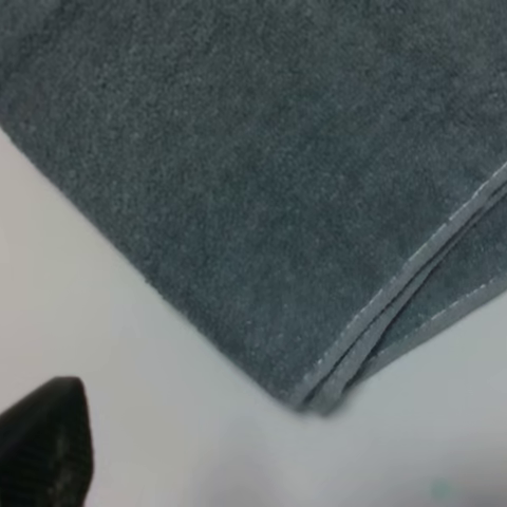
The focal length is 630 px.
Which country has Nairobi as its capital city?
Nairobi is the capital city of Kenya.
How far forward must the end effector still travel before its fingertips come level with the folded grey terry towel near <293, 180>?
About 12.5 centimetres, forward only.
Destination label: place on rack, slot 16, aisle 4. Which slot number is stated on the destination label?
Slot 16.
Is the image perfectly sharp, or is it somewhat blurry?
Somewhat blurry.
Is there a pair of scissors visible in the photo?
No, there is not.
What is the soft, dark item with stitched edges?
It is a folded towel.
